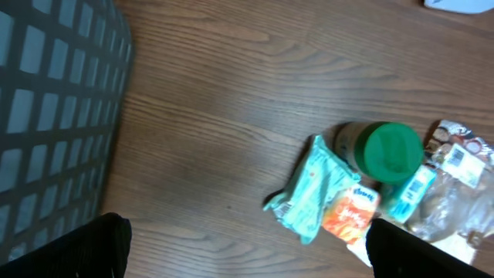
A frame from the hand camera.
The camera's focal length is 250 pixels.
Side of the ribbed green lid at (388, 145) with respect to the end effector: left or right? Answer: Right.
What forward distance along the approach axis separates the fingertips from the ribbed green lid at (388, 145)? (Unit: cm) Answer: 16.2 cm.
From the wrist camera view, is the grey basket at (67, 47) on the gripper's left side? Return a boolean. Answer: True
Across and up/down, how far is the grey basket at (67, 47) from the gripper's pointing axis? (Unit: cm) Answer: Left by 12.5 cm and up by 5.4 cm.
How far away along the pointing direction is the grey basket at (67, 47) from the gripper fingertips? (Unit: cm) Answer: 11.3 cm.
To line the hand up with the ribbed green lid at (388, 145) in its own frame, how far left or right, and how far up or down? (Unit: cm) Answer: Right by 14.8 cm and down by 4.8 cm.
